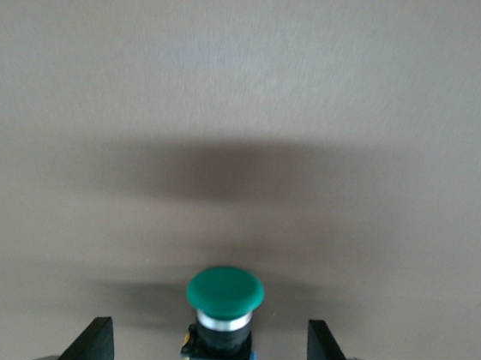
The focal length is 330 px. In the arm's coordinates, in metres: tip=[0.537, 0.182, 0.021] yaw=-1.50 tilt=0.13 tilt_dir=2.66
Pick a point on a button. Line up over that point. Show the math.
Button: pixel (225, 295)
Spot straight below the gripper: (213, 327)
Error right in the picture ≈ 0.006 m
Error up in the picture ≈ 0.017 m
Picture right, in the arm's axes = (cos(yaw), sin(yaw)) = (cos(-1.50), sin(-1.50)) = (0.071, -0.997)
Picture up, in the arm's axes = (-sin(yaw), cos(yaw)) = (0.997, 0.071)
Move = error right * picture right + error up * picture up = 0.006 * (0.071, -0.997) + 0.017 * (0.997, 0.071) = (0.017, -0.005) m
New position = tip + move = (0.537, 0.182) + (0.017, -0.005) = (0.554, 0.177) m
Distance to move = sqrt(0.017^2 + (-0.005)^2) = 0.018 m
Lined up before the move (within 0.02 m)? 0.018 < 0.02, so yes
